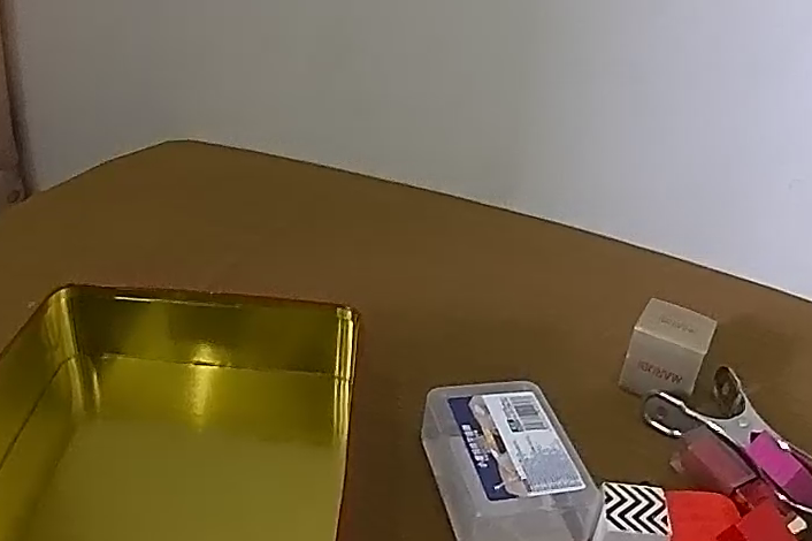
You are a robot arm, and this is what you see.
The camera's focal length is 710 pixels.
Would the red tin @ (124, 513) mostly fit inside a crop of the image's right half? No.
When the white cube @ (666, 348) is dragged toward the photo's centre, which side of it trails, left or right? Right.
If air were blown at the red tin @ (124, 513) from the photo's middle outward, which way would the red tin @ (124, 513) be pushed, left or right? Left.
